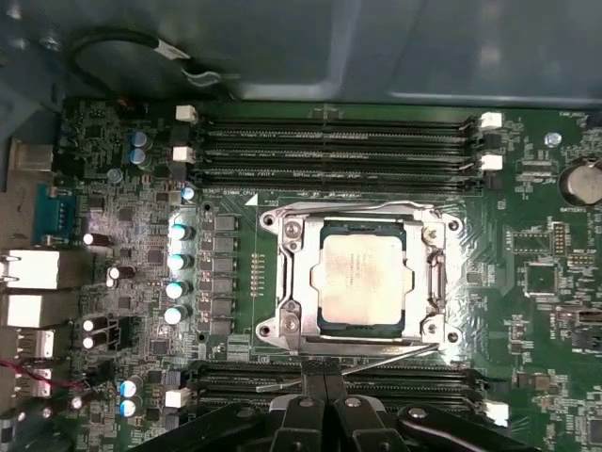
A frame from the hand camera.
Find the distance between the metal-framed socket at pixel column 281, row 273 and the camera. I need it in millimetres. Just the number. 186
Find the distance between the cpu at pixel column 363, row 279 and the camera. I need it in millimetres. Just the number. 181
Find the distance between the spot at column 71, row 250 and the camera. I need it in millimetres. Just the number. 172
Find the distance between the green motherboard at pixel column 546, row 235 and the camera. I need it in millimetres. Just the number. 189
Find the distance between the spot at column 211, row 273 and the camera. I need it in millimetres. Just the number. 189
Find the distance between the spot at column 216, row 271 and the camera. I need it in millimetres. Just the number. 186
